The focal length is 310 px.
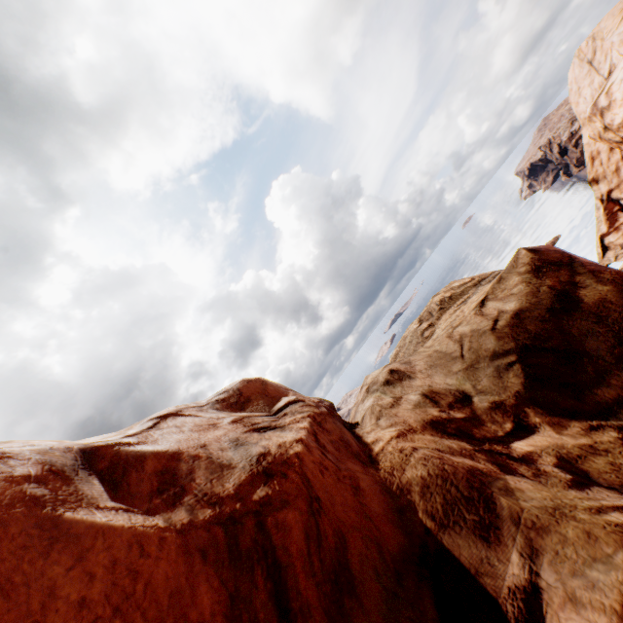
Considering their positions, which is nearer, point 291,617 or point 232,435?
point 291,617

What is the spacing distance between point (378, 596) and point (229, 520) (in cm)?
189

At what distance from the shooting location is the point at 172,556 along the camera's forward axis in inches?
114

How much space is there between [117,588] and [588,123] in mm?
38899

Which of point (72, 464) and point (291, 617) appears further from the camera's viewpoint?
point (72, 464)

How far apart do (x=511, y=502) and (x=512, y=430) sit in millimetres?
2528

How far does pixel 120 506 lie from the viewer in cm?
338

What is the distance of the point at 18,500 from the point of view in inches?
109

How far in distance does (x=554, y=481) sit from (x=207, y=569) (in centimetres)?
443

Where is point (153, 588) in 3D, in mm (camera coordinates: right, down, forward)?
(-1326, 2322, 2611)

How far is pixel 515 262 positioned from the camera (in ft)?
26.6

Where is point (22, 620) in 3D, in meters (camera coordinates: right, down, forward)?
(-1.94, 2.08, 2.10)

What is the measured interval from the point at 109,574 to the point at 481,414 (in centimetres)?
641

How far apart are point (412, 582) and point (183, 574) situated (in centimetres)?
258

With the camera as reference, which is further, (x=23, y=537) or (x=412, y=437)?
(x=412, y=437)

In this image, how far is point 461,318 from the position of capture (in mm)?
9172

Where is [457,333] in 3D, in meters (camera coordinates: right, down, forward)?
(4.07, 0.61, 8.71)

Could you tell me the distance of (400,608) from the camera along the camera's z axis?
3410 mm

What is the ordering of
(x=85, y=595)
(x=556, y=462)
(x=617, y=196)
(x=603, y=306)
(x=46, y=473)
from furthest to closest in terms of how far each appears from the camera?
(x=617, y=196) > (x=603, y=306) > (x=556, y=462) > (x=46, y=473) > (x=85, y=595)

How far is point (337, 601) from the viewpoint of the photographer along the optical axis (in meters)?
3.21

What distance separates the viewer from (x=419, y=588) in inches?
140

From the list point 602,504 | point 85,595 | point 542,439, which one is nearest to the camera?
point 85,595

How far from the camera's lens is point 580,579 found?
8.89 feet
